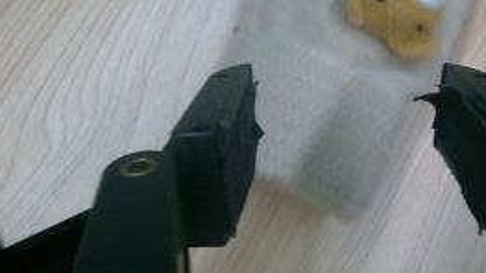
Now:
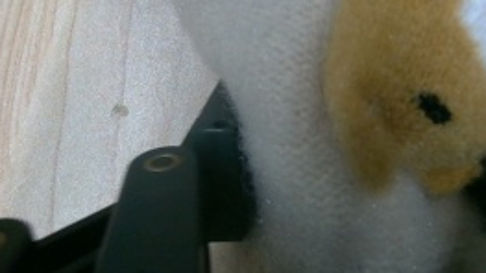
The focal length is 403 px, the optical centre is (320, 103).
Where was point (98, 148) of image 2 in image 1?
[220, 45]
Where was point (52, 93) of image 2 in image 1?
[201, 11]
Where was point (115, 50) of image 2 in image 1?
out of view
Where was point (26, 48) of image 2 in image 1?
out of view
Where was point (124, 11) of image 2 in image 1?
out of view
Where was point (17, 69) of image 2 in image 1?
out of view
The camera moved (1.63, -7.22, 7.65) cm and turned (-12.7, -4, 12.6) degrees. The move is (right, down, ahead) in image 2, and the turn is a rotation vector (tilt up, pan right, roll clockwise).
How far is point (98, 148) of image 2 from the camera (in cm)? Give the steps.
In image 1: (220, 45)
Lens distortion: small
With the camera's turn undone = (220, 45) rotated by (12.7, 4, -12.6) degrees = (224, -27)
Disparity in y = -27 - 148 = -175 px
Pixels from centre = -27 - 103 = -130 px
Depth = (focal length * move down - pixels from centre * move ahead) / disparity = (403 * (-7.22) - (-130) * 7.65) / (-175) = (-2909.66 - (-994.5)) / (-175) = -1915.16 / (-175) = 10.9 cm
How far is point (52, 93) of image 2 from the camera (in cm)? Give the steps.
In image 1: (201, 11)
Lens distortion: small
With the camera's turn undone = (201, 11) rotated by (12.7, 4, -12.6) degrees = (196, -58)
Disparity in y = -58 - 93 = -151 px
Pixels from centre = -58 - 103 = -161 px
Depth = (focal length * move down - pixels from centre * move ahead) / disparity = (403 * (-7.22) - (-161) * 7.65) / (-151) = (-2909.66 - (-1231.65)) / (-151) = -1678.01 / (-151) = 11.1 cm
